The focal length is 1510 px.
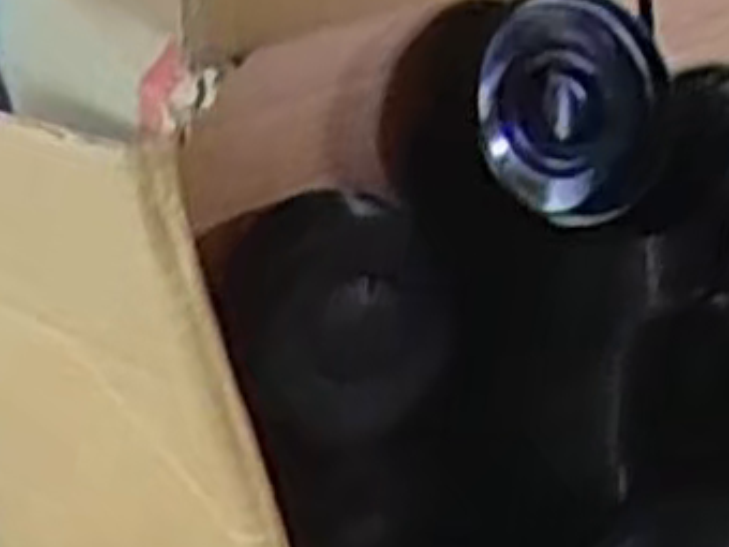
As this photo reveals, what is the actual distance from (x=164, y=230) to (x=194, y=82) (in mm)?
42

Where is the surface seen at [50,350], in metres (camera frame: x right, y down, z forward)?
(-0.107, 0.027, 0.530)

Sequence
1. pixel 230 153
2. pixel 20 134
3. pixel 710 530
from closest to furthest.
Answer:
pixel 20 134 < pixel 710 530 < pixel 230 153

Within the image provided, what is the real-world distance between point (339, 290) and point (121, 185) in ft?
1.368

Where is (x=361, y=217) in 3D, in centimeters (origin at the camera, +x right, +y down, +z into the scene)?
(-0.2, -3.0, 83.0)

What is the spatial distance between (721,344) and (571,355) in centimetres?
10.0

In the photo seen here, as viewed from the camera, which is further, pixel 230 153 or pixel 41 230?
pixel 230 153

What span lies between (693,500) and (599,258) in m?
0.146

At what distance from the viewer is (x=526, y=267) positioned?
847 millimetres

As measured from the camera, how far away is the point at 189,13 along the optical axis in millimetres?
401

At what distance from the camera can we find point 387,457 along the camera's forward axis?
0.850m

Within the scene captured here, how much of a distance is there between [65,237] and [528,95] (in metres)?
0.429

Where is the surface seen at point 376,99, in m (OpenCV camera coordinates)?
(0.007, -0.102, 0.892)

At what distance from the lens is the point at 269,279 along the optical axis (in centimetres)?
82.8

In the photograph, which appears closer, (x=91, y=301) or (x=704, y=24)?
(x=91, y=301)

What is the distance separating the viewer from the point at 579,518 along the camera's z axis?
85.0cm

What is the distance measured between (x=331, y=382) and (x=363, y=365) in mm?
21

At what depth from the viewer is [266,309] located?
831mm

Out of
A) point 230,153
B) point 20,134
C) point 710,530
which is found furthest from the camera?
point 230,153

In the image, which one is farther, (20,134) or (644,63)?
(644,63)

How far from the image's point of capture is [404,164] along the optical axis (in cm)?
86.9

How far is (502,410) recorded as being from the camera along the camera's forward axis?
2.827ft

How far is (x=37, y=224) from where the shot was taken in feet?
1.590
